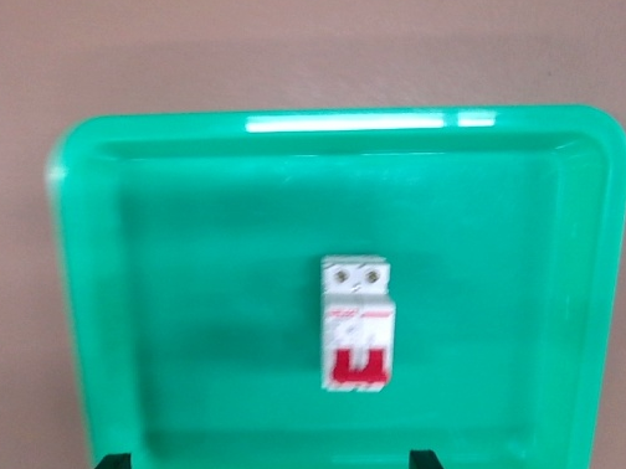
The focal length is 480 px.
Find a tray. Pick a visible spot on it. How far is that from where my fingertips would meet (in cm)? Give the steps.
Where the fingertips would meet: pixel (270, 460), depth ≈ 16.4 cm
Tray: pixel (198, 221), depth ≈ 30.9 cm
Forward = object depth − fingertip depth = 30.9 − 16.4 = 14.5 cm
Right of the fingertips ≈ -5.6 cm
Down from the fingertips ≈ -10.1 cm
Distance = √(forward² + right² + down²) = √(14.5² + (-5.6)² + (-10.1)²) = 18.5 cm
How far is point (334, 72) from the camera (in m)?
0.286
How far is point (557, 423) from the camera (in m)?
0.326
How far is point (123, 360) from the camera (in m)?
0.326
